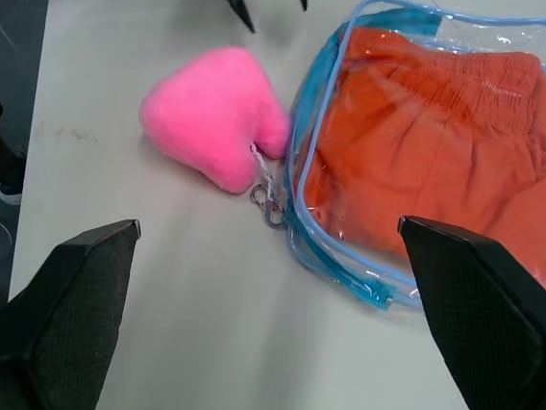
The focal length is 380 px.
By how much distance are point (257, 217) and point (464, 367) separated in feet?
0.57

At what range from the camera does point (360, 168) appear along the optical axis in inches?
9.68

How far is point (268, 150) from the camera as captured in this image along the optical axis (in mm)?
259

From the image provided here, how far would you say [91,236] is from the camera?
0.08 m

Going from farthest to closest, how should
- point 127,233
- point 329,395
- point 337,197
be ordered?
point 337,197, point 329,395, point 127,233

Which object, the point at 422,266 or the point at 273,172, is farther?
the point at 273,172

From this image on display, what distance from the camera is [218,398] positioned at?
18.5 centimetres

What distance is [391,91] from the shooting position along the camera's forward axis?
279 millimetres

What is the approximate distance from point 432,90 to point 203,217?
19.1 centimetres

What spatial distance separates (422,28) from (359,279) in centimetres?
23.9

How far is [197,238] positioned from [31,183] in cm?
12.3

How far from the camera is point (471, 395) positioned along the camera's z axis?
2.88 inches

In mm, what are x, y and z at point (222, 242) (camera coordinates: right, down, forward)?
(-31, 23, 232)

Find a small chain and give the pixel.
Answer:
(265, 198)

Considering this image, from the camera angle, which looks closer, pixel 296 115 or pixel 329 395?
pixel 329 395

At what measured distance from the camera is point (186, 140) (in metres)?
0.22

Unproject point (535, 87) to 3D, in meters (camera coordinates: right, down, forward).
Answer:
(0.200, -0.090, 0.294)

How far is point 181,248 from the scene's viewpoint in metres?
0.23
